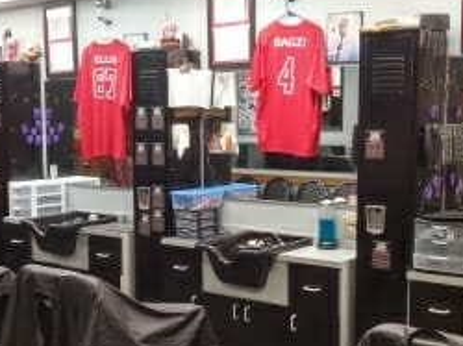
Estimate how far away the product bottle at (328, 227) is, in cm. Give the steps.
Opposite edges: (327, 198), (327, 249)
Real size ≈ 28.7 cm
Apparent size = 249 - 198 = 51 px
Focal length ≈ 760 px
Distance = focal length * real size / apparent size = 760 * 28.7 / 51 = 427.7 cm
